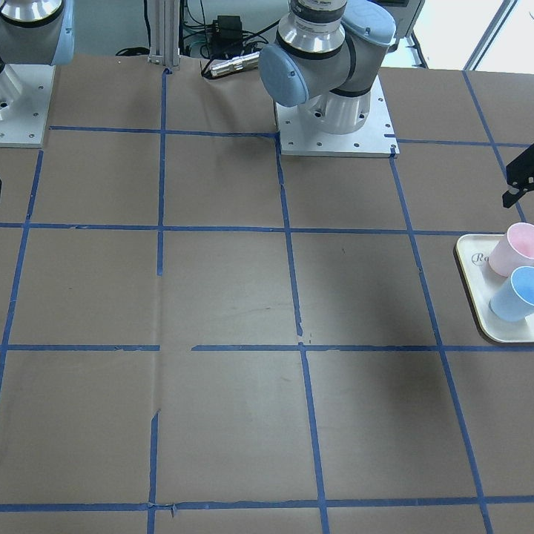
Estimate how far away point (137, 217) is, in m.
0.983
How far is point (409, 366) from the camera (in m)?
0.858
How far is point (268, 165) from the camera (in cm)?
105.9
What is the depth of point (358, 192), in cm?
103.9
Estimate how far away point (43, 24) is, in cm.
89.1
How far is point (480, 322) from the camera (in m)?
0.901
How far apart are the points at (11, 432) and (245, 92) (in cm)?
83.9
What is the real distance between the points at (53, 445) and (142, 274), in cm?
31.6
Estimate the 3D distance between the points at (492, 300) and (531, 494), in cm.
31.1
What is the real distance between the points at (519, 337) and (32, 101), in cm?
104.6
